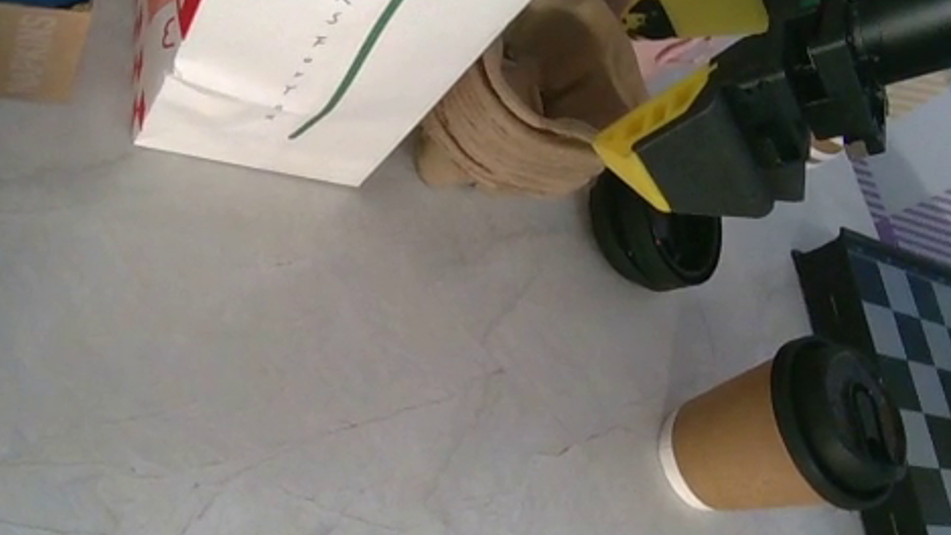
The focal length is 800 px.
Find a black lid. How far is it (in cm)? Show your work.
Location: (836, 412)
Edges: (799, 341), (879, 502)
Size in the image = √((879 - 799)² + (502 - 341)²) = 180 px
True size ≈ 8.6 cm
Distance = focal length × true size / size in the image = 800 × 8.6 / 180 = 38.2 cm
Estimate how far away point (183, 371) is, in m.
0.323
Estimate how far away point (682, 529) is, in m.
0.445
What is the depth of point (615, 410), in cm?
45.0
